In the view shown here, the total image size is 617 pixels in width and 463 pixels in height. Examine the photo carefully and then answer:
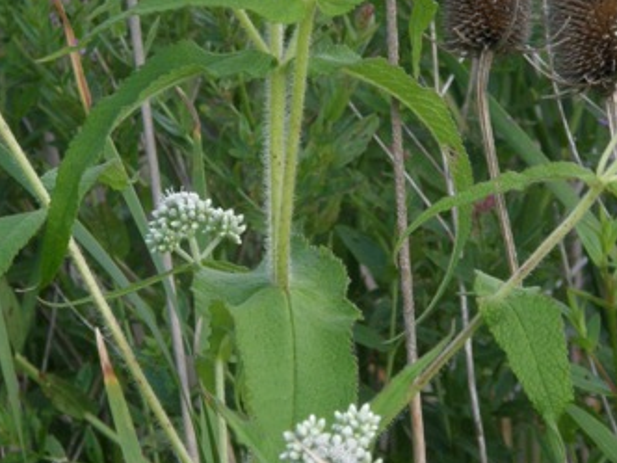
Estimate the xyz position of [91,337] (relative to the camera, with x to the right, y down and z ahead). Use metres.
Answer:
(-0.32, 0.16, 2.70)

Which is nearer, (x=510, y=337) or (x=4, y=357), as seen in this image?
(x=510, y=337)

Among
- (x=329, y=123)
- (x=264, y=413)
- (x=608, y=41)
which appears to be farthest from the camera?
(x=329, y=123)

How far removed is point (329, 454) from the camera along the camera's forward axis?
1488mm

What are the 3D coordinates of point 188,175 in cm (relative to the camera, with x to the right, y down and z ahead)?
(-18, -8, 272)

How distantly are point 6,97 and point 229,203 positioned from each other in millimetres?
403

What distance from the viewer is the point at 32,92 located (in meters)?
2.60

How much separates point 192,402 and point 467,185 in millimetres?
801

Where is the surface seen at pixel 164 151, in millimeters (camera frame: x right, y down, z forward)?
(-224, -125, 2835)

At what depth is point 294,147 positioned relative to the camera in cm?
171

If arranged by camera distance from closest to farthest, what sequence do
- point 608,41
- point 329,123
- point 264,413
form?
point 264,413
point 608,41
point 329,123

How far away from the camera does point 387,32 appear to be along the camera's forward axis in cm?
240

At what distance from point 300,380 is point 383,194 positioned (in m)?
1.24

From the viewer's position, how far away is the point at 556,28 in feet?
6.63

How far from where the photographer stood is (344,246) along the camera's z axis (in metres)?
2.84

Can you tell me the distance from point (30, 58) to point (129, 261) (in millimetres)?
432

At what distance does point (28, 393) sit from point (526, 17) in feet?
3.89

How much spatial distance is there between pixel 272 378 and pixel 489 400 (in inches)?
47.4

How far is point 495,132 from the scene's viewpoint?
106 inches

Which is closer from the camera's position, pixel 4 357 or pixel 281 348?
pixel 281 348

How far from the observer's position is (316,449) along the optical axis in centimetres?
149

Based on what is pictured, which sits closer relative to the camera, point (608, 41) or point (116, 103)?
point (116, 103)

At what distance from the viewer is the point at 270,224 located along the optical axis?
5.67ft
